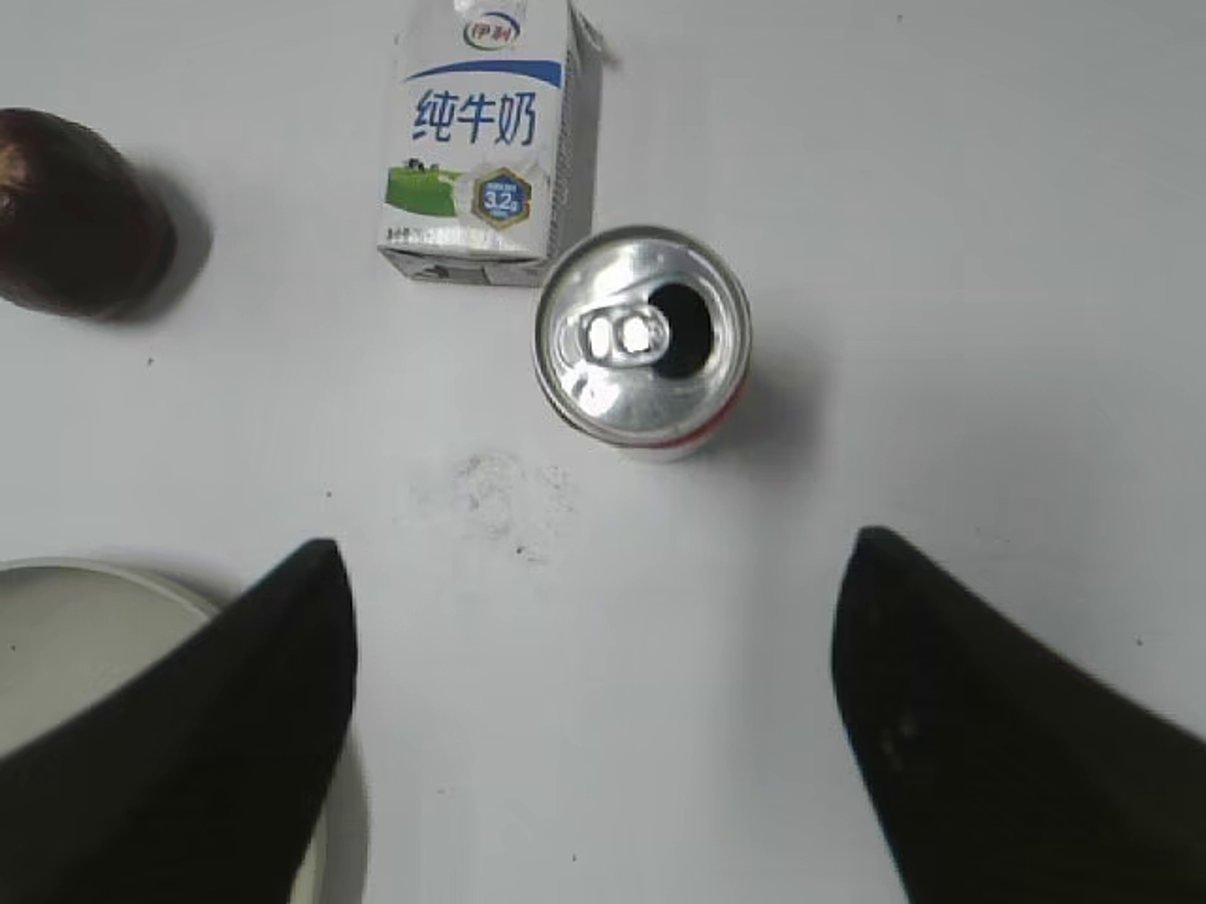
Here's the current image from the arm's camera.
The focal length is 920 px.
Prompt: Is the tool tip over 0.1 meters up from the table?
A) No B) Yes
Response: B

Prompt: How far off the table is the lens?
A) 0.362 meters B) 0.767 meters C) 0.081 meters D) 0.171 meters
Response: A

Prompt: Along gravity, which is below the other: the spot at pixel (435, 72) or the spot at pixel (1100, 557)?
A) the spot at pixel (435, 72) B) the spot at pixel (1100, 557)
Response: B

